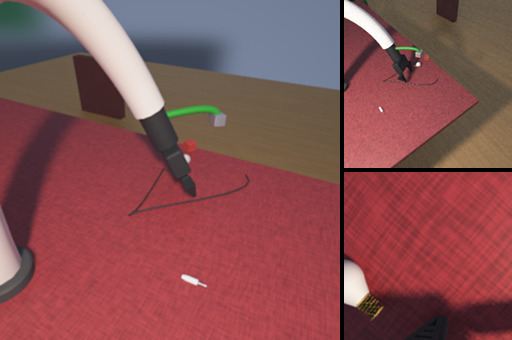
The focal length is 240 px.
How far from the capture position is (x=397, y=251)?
14.0 centimetres

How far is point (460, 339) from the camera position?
14.3 centimetres

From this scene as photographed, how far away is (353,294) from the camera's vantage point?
0.418ft

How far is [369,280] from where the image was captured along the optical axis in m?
0.15

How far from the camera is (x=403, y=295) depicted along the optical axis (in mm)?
144

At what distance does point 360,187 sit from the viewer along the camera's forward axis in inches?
5.44
